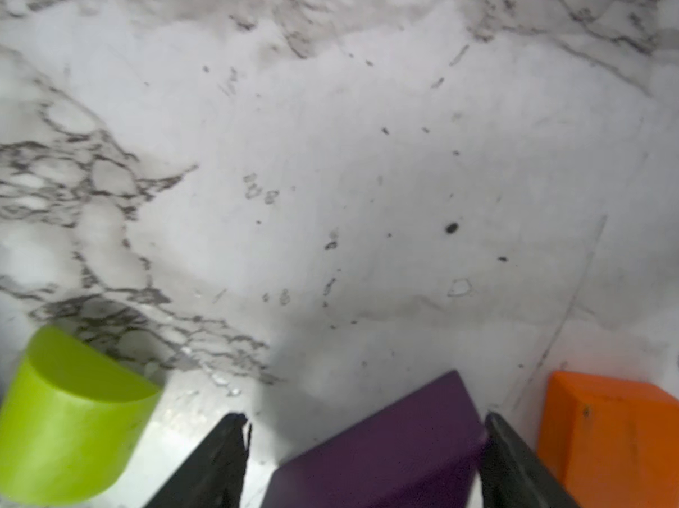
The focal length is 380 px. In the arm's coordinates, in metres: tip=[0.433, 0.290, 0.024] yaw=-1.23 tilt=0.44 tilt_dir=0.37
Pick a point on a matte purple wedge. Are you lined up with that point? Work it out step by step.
Matte purple wedge: at (376, 481)
Spot straight below the gripper: (367, 442)
Gap right in the image ~ 0.002 m
Gap up in the image ~ -0.002 m
Image right, in the arm's axes = (cos(yaw), sin(yaw)) = (cos(-1.23), sin(-1.23)) = (0.334, -0.942)
Image up, in the arm's axes = (-sin(yaw), cos(yaw)) = (0.942, 0.334)
Move = gap right * image right + gap up * image up = 0.002 * (0.334, -0.942) + (-0.002) * (0.942, 0.334) = (-0.001, -0.003) m
Target = tip + move = (0.433, 0.290) + (-0.001, -0.003) = (0.432, 0.287) m
Length of the move = sqrt((-0.001)**2 + (-0.003)**2) = 0.003 m
Lined up (within 0.02 m)? 0.003 < 0.02, so yes
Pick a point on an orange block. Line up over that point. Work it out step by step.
Orange block: at (620, 453)
Spot straight below the gripper: (367, 442)
Gap right in the image ~ 0.059 m
Gap up in the image ~ 0.002 m
Image right, in the arm's axes = (cos(yaw), sin(yaw)) = (cos(-1.23), sin(-1.23)) = (0.334, -0.942)
Image up, in the arm's axes = (-sin(yaw), cos(yaw)) = (0.942, 0.334)
Move = gap right * image right + gap up * image up = 0.059 * (0.334, -0.942) + 0.002 * (0.942, 0.334) = (0.022, -0.055) m
Target = tip + move = (0.433, 0.290) + (0.022, -0.055) = (0.455, 0.235) m
Length of the move = sqrt(0.022**2 + (-0.055)**2) = 0.059 m
Lined up to begin with (within 0.02 m)? 0.059 >= 0.02, so no
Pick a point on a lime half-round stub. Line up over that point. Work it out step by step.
Lime half-round stub: at (65, 417)
Spot straight below the gripper: (367, 442)
Gap right in the image ~ -0.071 m
Gap up in the image ~ 0.008 m
Image right, in the arm's axes = (cos(yaw), sin(yaw)) = (cos(-1.23), sin(-1.23)) = (0.334, -0.942)
Image up, in the arm's axes = (-sin(yaw), cos(yaw)) = (0.942, 0.334)
Move = gap right * image right + gap up * image up = -0.071 * (0.334, -0.942) + 0.008 * (0.942, 0.334) = (-0.016, 0.070) m
Target = tip + move = (0.433, 0.290) + (-0.016, 0.070) = (0.417, 0.360) m
Length of the move = sqrt((-0.016)**2 + 0.070**2) = 0.072 m
Lined up to begin with (within 0.02 m)? 0.072 >= 0.02, so no
